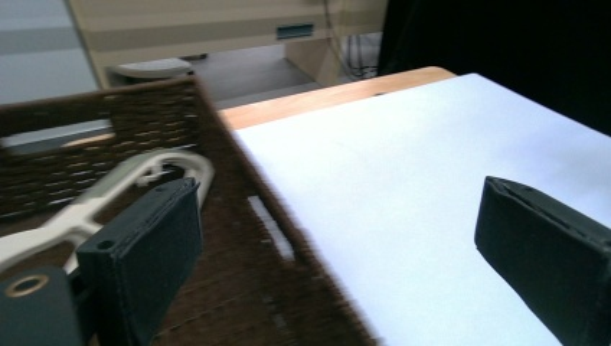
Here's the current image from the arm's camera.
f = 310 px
Depth-wise, point (71, 42) exceeds point (6, 257) by 89.2 centimetres.
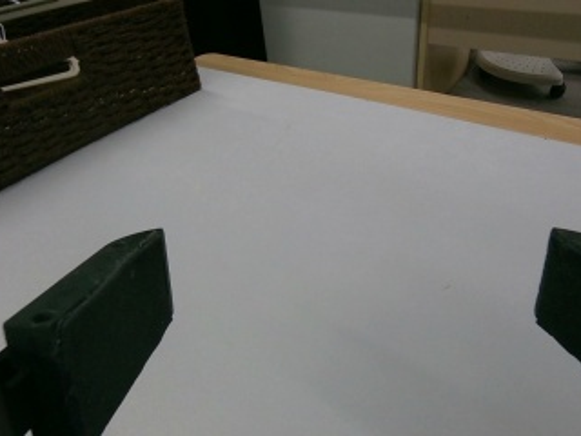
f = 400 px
Depth-wise, point (162, 89) exceeds point (540, 226) by 23.8 centimetres.
